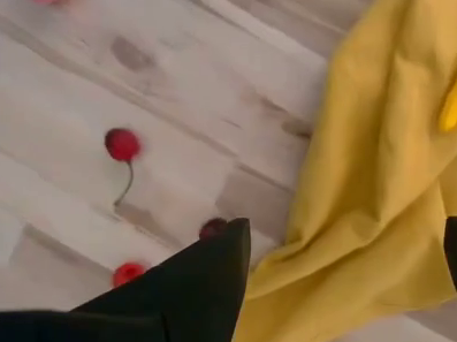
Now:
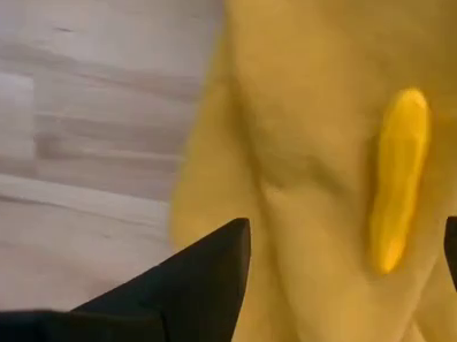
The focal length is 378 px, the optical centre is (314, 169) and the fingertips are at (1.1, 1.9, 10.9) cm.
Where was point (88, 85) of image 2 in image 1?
out of view
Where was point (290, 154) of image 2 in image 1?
[421, 41]
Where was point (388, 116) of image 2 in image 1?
out of view
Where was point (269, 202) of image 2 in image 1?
[396, 64]
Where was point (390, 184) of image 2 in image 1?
out of view
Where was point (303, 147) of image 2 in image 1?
[429, 40]
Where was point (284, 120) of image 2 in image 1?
[428, 21]
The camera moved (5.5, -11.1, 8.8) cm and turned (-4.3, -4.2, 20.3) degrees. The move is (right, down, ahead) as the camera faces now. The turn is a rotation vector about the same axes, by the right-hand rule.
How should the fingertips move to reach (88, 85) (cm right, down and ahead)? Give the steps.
Same point in image 1: out of view, so can't triangulate
Estimated depth ~ 15.0 cm
Right of the camera = (x - centre x) * depth / focal length = (88 - 314) * 15.0 / 378 = -9.0 cm
Down from the camera = (y - centre y) * depth / focal length = (85 - 169) * 15.0 / 378 = -3.3 cm
Offset = (right, down, depth) - fingertips = (-9.0, -3.3, 15.0) - (1.1, 1.9, 10.9) = (-10.1, -5.2, 4.1) cm
If I closed now, would that point be between the fingertips? no
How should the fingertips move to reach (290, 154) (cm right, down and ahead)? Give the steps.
Same point in image 1: (421, 41)
Lens distortion: small
With the camera's turn undone = (421, 41) rotated by (4.3, 4.2, -20.3) degrees = (396, -30)
Parallax in y = -30 - 154 = -184 px
Pixels from centre = -30 - 169 = -199 px
Depth = (focal length * move down - pixels from centre * move ahead) / parallax = (378 * (-11.1) - (-199) * 8.8) / (-184) = (-4195.8 - (-1751.2)) / (-184) = -2444.6 / (-184) = 13.3 cm
Right of the camera = (x - centre x) * depth / focal length = (290 - 314) * 13.3 / 378 = -0.8 cm
Down from the camera = (y - centre y) * depth / focal length = (154 - 169) * 13.3 / 378 = -0.5 cm
Offset = (right, down, depth) - fingertips = (-0.8, -0.5, 13.3) - (1.1, 1.9, 10.9) = (-1.9, -2.4, 2.4) cm
If I closed now, would that point be between the fingertips? no
